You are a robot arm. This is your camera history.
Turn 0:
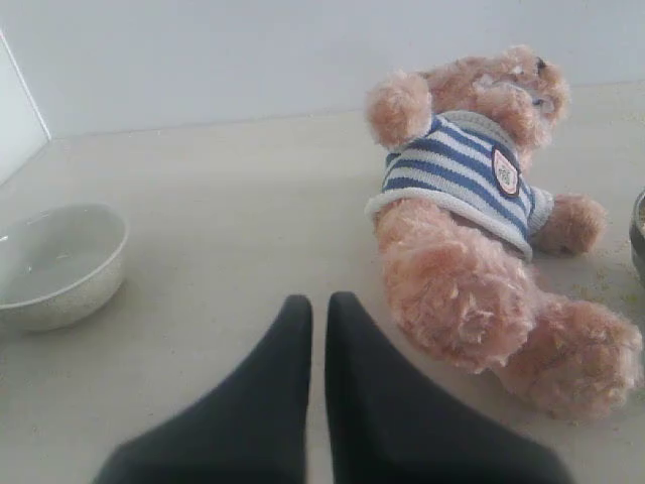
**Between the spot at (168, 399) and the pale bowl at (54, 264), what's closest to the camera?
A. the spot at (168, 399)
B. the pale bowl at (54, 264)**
A.

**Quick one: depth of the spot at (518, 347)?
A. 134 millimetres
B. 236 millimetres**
B.

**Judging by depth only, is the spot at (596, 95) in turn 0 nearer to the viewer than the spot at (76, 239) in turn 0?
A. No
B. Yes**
A.

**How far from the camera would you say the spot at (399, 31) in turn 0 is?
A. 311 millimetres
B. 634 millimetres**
B.

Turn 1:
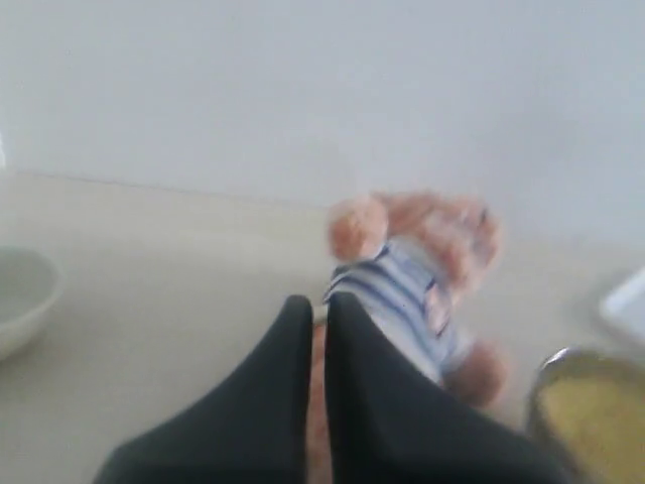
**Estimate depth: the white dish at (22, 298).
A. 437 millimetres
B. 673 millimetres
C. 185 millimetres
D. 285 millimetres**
A.

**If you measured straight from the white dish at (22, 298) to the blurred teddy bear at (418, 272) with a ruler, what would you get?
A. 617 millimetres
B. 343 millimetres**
B.

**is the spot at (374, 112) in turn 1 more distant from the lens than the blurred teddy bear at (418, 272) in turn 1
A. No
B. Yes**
B.

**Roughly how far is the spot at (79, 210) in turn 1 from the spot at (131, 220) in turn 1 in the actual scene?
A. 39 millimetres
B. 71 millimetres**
B.

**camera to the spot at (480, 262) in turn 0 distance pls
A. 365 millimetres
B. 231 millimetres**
B.

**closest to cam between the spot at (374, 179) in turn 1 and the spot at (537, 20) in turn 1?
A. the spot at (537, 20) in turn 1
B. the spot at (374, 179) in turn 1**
A.

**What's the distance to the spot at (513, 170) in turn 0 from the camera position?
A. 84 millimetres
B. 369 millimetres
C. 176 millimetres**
B.

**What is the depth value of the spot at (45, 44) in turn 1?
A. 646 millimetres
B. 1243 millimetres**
A.

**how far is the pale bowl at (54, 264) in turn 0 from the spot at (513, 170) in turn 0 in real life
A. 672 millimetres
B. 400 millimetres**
B.

